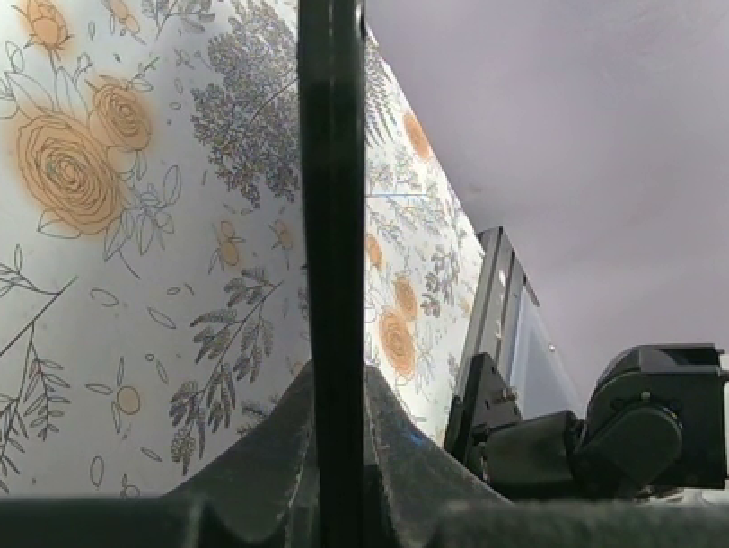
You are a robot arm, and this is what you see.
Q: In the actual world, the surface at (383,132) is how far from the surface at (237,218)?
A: Roughly 21.9 centimeters.
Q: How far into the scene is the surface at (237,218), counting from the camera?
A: Roughly 30.4 centimeters.
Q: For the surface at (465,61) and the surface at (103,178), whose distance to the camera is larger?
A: The surface at (465,61).
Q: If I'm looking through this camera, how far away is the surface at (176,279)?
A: Roughly 25.5 centimeters.
